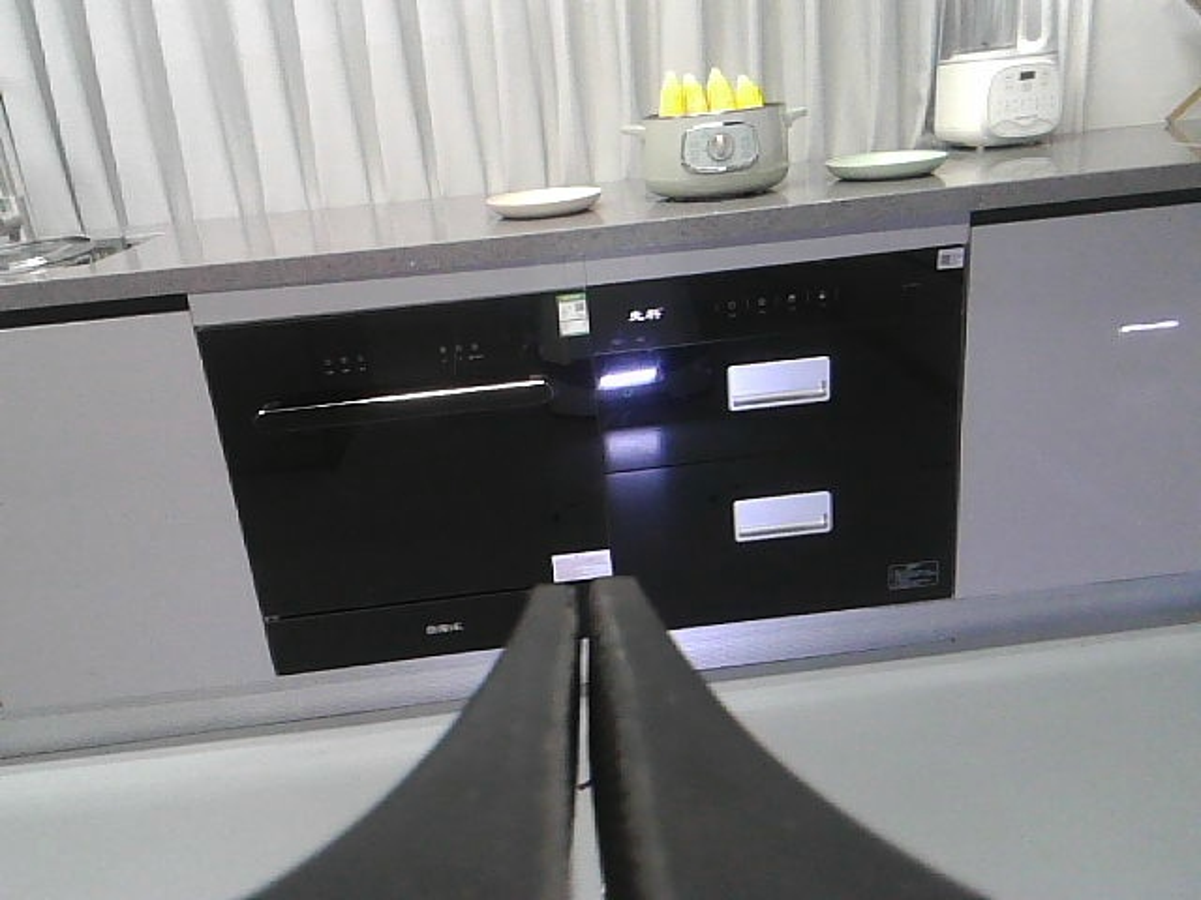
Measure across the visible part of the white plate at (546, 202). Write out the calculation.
Real span ≈ 17.6 cm
Edges: (489, 207), (597, 198)
Span in the image = √((597 − 489)² + (207 − 198)²) = 108 px
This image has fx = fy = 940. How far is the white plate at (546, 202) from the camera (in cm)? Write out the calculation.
Distance from the camera = focal length × real span / span in the image = 940 × 17.6 / 108 = 153.2 cm
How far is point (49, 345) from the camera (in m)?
1.374
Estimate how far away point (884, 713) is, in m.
1.528
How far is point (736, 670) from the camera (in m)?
1.743
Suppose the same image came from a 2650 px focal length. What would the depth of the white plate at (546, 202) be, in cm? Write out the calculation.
Distance from the camera = focal length × real span / span in the image = 2650 × 17.6 / 108 = 431.9 cm
